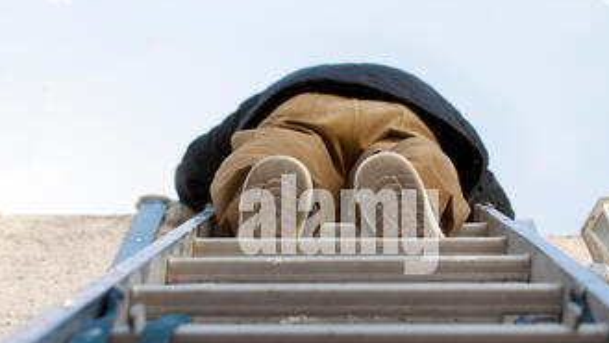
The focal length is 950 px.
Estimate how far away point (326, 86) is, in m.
1.712
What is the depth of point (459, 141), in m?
1.734
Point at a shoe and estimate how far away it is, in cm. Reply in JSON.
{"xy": [398, 182], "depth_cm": 136.9}
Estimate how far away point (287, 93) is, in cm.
172.4
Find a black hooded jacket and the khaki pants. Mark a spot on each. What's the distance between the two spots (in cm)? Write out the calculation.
Black hooded jacket: at (347, 86), depth ≈ 171.0 cm
Khaki pants: at (337, 151), depth ≈ 165.1 cm
Difference in the image plane ≈ 12.4 cm
Depth difference = 171.0 - 165.1 = 5.9 cm
Straight-line distance = √(difference in the image plane² + depth difference²) = √(12.4² + 5.9²) = 13.7 cm
